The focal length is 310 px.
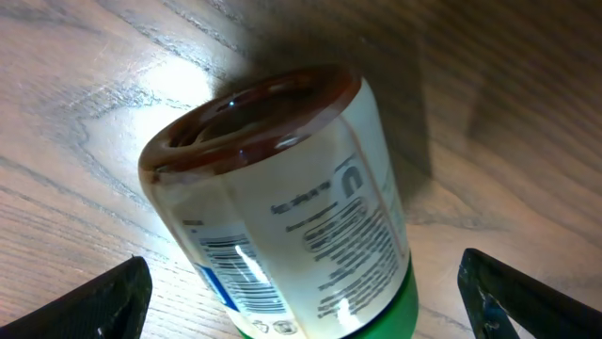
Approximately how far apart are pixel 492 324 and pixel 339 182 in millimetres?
58

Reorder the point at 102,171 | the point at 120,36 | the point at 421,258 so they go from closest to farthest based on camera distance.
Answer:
the point at 120,36 → the point at 102,171 → the point at 421,258

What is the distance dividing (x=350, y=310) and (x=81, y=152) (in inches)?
4.89

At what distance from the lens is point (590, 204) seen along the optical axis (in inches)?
5.40

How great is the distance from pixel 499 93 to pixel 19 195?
21.0 centimetres

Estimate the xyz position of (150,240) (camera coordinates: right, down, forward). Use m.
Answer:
(-0.073, 0.036, 0.150)

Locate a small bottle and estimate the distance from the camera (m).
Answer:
(293, 217), 0.072 m

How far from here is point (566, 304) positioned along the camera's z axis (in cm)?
6.4

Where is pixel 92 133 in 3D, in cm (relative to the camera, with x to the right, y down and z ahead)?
(-8.4, -1.4, 12.4)

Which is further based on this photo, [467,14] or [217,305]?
[217,305]

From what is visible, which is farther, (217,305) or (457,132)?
(217,305)

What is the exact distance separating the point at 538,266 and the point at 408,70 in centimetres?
12.8

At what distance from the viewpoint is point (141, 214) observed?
0.143m

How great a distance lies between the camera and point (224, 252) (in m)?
0.076

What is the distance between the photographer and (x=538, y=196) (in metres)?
0.136

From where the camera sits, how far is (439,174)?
0.131 metres

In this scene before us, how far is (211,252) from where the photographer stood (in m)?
0.077

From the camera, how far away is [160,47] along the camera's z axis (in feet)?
0.357
